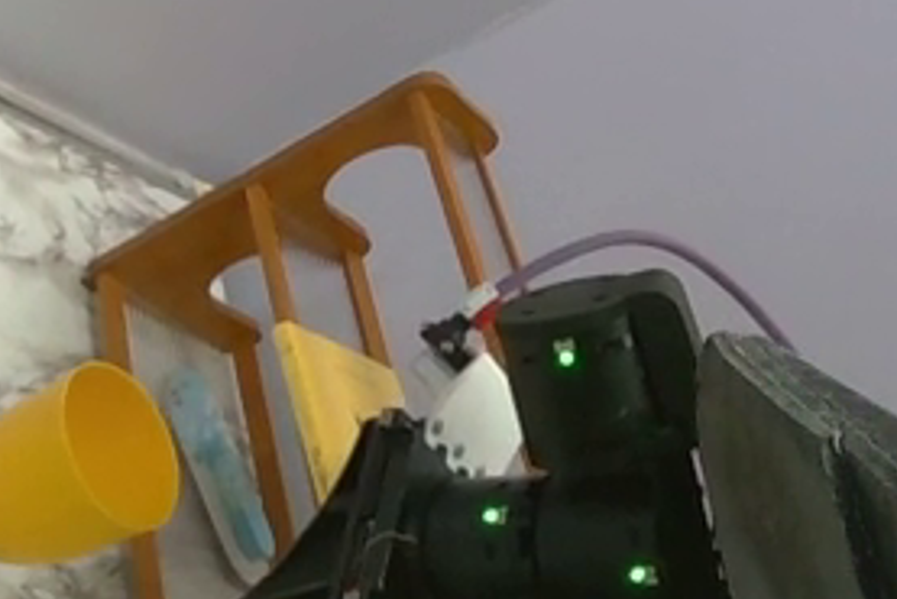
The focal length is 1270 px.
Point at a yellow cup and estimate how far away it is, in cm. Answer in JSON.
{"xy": [72, 471], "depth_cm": 54.8}
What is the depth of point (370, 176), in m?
1.132
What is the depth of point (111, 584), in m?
0.795
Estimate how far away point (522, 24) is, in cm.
110.1
